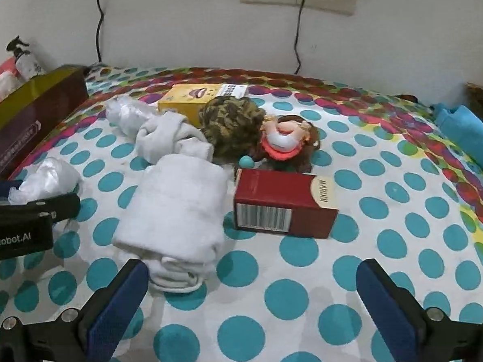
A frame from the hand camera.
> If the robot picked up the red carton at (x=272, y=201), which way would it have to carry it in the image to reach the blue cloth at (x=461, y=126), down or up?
up
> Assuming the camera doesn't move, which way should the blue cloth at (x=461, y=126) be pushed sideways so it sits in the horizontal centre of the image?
left
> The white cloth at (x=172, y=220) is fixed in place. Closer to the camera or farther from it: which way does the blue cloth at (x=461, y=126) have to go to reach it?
closer
